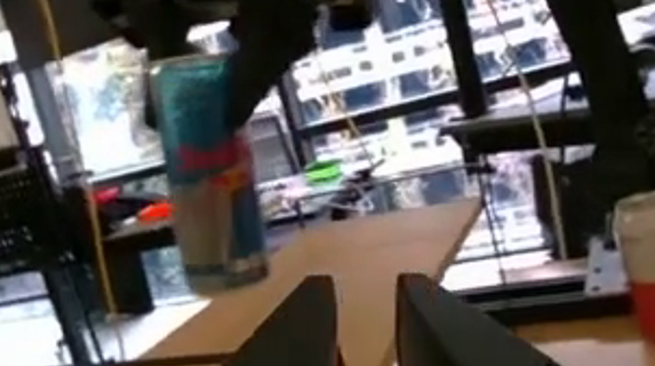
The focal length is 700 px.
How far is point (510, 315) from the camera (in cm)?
72.4
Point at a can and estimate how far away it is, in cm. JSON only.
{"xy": [209, 163], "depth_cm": 38.7}
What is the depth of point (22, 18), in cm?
380.2
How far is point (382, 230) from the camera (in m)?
0.666
